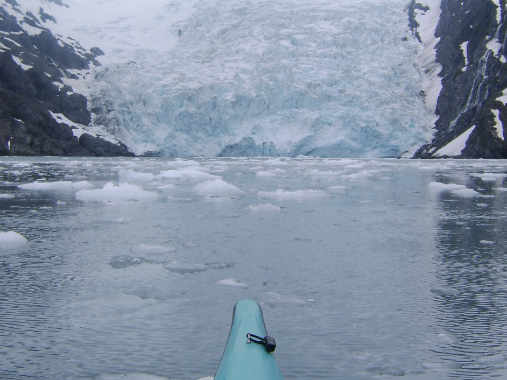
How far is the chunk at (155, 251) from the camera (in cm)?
652.0
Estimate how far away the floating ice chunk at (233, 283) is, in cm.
486.1
